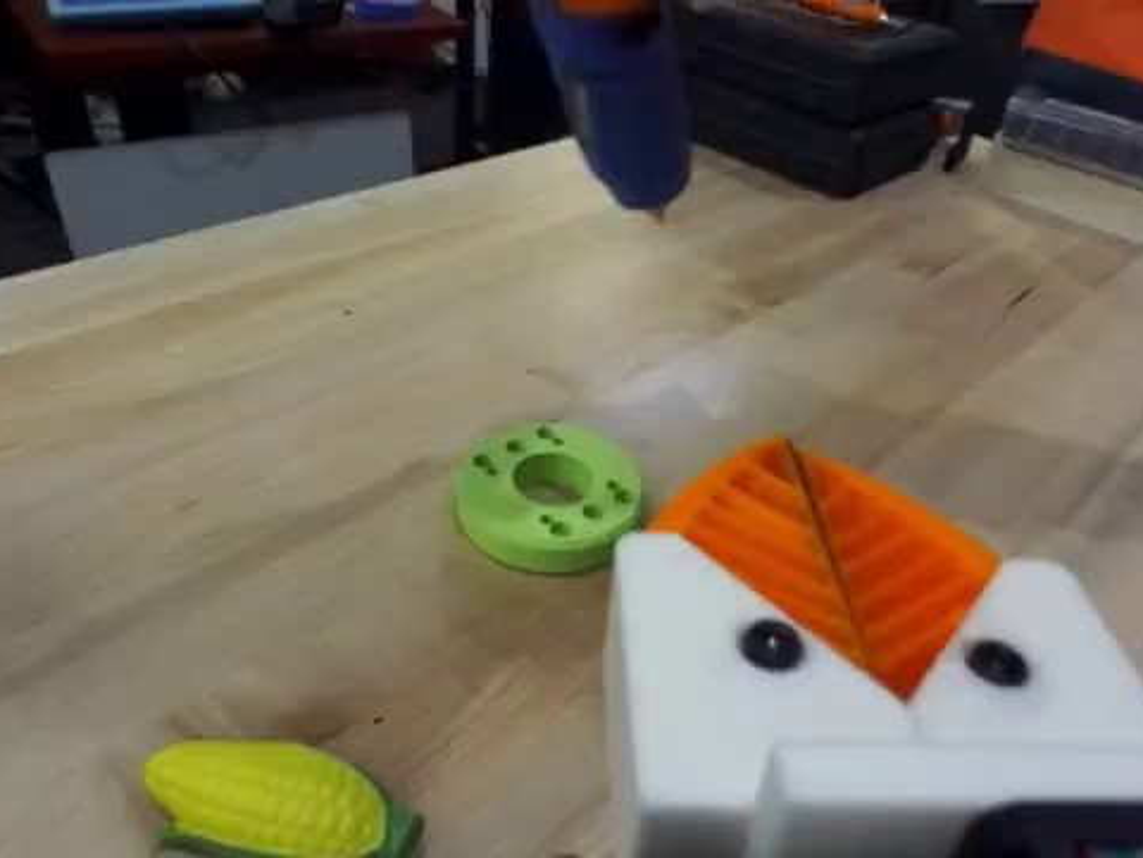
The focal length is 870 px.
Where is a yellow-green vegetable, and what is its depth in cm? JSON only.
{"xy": [258, 797], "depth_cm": 26.6}
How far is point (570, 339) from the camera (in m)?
0.547
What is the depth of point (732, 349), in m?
0.557
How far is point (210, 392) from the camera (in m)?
0.471
